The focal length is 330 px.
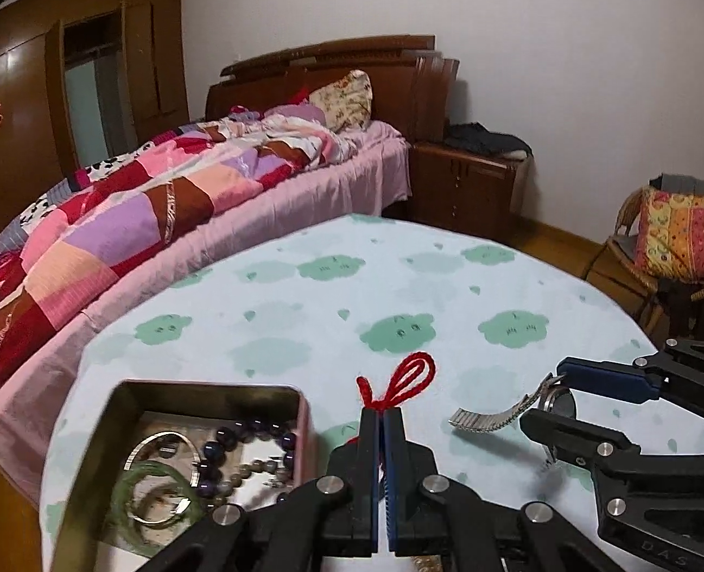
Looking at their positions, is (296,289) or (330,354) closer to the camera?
(330,354)

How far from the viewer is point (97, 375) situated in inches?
9.75

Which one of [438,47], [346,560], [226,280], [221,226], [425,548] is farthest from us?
[438,47]

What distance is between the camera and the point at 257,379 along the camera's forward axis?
248 mm

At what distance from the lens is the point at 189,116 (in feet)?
9.42

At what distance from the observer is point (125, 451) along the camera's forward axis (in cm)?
18.3

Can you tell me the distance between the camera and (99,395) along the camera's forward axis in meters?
0.23

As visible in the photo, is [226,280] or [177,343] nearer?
[177,343]

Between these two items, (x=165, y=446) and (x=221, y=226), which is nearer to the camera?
(x=165, y=446)

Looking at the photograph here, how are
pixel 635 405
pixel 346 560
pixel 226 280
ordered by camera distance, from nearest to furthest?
1. pixel 346 560
2. pixel 635 405
3. pixel 226 280

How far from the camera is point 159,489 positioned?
6.52 inches

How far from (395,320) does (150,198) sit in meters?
0.82

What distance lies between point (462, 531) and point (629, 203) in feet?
4.17

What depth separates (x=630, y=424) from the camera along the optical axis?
174 mm

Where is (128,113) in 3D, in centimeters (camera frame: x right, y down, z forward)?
(-202.2, -163.9, 222.5)

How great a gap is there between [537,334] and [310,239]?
0.914 feet

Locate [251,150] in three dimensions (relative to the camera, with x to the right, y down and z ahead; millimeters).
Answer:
(-374, -511, 1131)

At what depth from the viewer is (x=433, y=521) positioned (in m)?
0.06

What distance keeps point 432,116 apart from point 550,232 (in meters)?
0.90

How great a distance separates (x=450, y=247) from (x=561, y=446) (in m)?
0.30

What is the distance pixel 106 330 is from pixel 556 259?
1.74 meters

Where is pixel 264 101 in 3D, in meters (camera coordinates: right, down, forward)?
(-0.606, -1.266, 1.966)

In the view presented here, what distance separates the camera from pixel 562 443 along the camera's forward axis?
0.11 m
